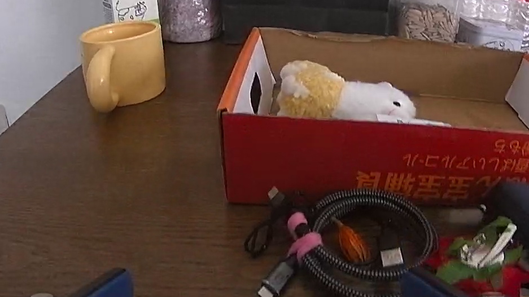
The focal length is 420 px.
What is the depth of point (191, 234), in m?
0.273
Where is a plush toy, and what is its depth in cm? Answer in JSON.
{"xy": [315, 92], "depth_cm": 34.1}
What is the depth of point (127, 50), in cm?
41.4
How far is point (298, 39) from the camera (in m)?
0.451
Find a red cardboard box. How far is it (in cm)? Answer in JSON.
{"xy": [519, 120], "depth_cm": 42.5}
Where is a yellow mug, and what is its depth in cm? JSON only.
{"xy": [121, 54], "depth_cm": 41.3}
